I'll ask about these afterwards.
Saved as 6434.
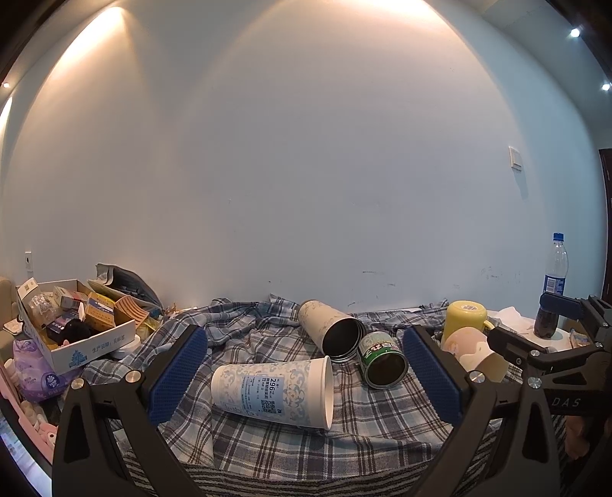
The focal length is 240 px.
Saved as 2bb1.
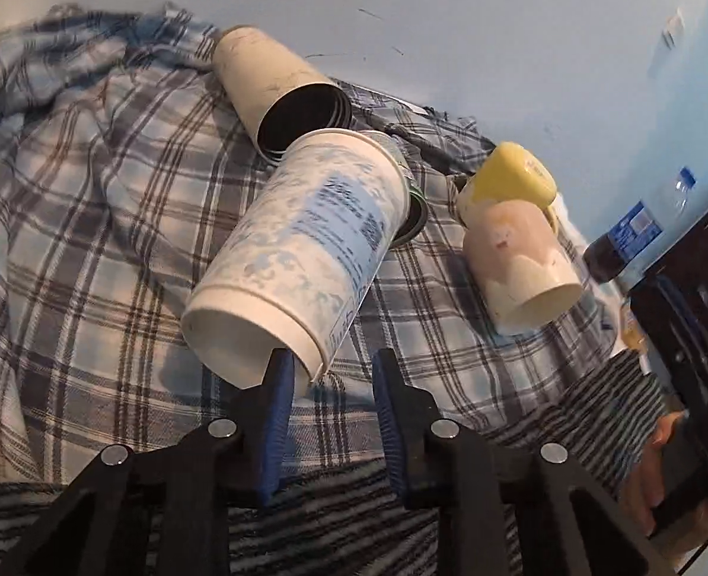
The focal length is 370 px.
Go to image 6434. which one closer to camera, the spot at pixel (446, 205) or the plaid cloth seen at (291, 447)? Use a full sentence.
For the spot at pixel (446, 205) versus the plaid cloth seen at (291, 447), closer to the camera is the plaid cloth seen at (291, 447).
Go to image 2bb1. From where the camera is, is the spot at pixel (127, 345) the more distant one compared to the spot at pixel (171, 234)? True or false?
false
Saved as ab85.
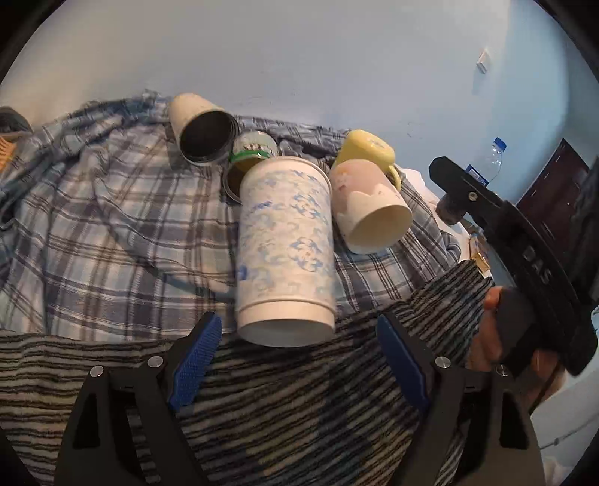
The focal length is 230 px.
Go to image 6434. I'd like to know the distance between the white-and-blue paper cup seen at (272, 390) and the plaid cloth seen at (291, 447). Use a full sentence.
The 3D distance between the white-and-blue paper cup seen at (272, 390) and the plaid cloth seen at (291, 447) comes to 74 millimetres.
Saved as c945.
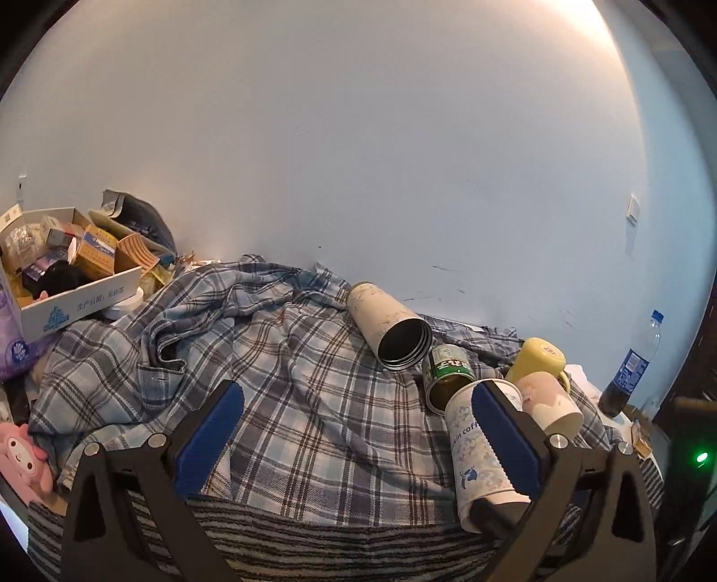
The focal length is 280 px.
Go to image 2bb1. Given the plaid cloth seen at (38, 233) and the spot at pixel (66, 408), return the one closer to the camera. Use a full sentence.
Of the plaid cloth seen at (38, 233) and the spot at pixel (66, 408), the lower depth value goes to the spot at pixel (66, 408).
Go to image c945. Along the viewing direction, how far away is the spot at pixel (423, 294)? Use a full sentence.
The spot at pixel (423, 294) sits 602 millimetres from the camera.
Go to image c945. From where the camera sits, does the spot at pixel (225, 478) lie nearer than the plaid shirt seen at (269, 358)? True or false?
true
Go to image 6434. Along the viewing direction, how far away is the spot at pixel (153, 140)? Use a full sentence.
The spot at pixel (153, 140) sits 499 millimetres from the camera.
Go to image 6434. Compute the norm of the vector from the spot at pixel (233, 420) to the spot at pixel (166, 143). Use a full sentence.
The segment joining the spot at pixel (233, 420) and the spot at pixel (166, 143) has a length of 652 millimetres.
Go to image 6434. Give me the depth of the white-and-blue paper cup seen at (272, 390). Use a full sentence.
The estimated depth of the white-and-blue paper cup seen at (272, 390) from the camera is 213 millimetres.
